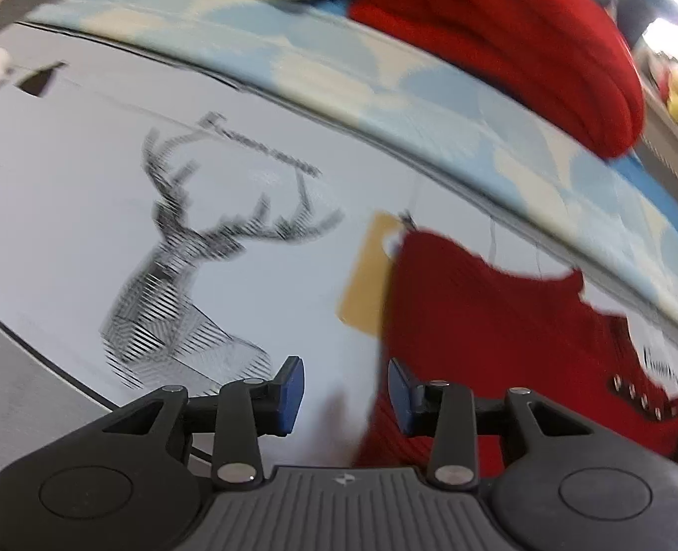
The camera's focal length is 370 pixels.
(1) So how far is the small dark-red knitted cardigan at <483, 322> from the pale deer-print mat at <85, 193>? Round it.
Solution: It's about 0.34 m.
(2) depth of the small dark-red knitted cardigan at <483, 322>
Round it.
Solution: About 0.29 m.
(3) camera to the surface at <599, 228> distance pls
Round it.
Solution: Looks like 0.44 m.
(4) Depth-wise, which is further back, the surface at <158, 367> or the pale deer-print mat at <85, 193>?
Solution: The pale deer-print mat at <85, 193>, it's more distant.
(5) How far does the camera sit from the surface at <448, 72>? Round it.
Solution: Roughly 0.49 m from the viewpoint.
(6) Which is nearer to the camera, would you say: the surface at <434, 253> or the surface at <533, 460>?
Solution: The surface at <533, 460>, I think.
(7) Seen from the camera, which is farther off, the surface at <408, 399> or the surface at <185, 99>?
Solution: Farther: the surface at <185, 99>
